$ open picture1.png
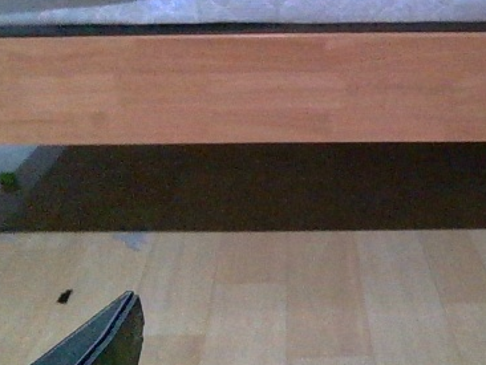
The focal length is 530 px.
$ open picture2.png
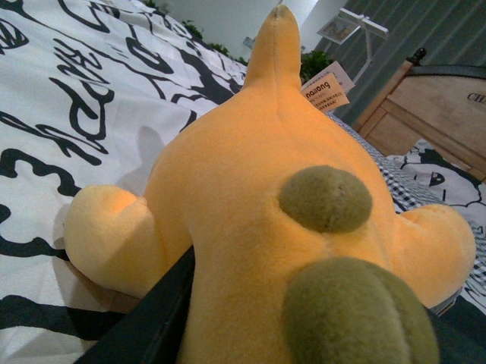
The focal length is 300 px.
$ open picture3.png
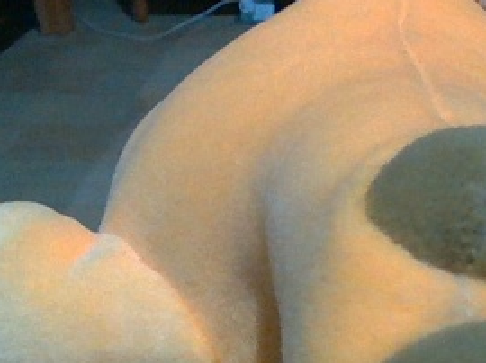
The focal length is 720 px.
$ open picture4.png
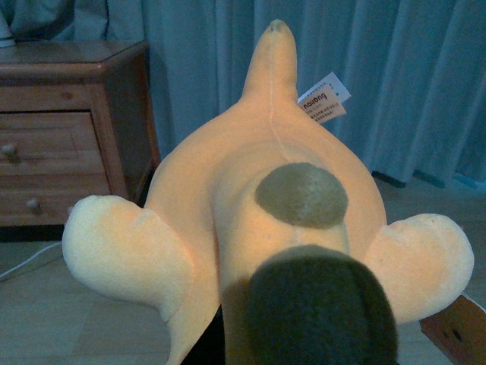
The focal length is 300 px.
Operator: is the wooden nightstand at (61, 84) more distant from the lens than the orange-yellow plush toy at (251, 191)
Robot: Yes
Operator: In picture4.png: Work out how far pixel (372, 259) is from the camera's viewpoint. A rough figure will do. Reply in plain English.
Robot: About 12 cm.
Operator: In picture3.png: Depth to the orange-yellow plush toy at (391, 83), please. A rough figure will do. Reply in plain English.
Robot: Close to 11 cm.
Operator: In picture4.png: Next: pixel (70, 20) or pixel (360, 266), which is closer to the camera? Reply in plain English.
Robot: Pixel (360, 266), by the look of it.
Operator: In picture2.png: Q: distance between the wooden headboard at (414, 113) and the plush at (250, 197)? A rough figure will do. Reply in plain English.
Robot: About 193 cm.
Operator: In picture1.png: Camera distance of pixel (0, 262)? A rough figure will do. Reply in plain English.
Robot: Approximately 100 cm.
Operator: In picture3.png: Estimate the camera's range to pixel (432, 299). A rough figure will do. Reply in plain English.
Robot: Roughly 7 cm.
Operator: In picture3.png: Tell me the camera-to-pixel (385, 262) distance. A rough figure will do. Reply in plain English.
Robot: 7 cm.
